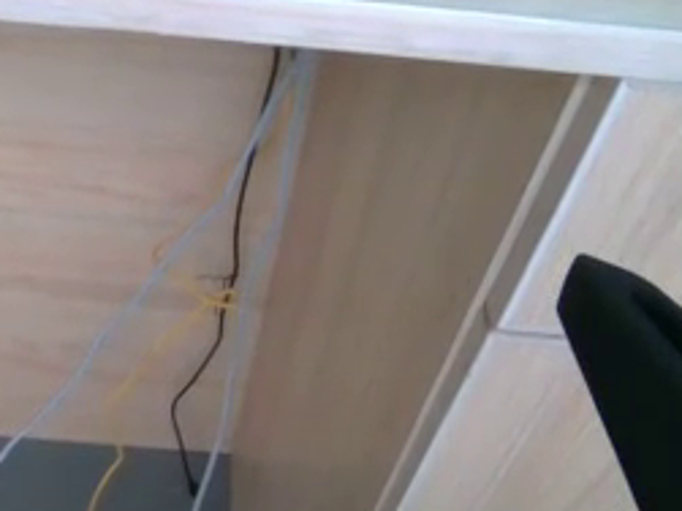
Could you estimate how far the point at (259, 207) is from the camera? It's 94.5 cm away.
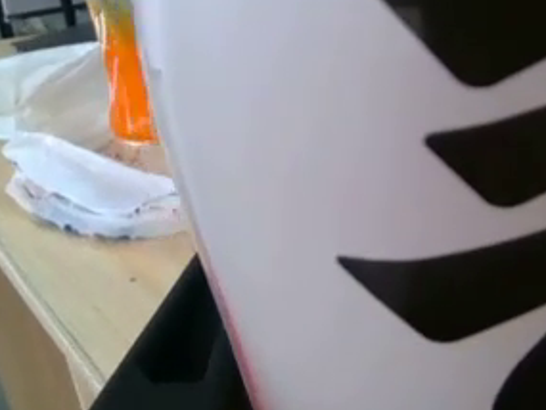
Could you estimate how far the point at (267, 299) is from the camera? It's 6.6 cm away.
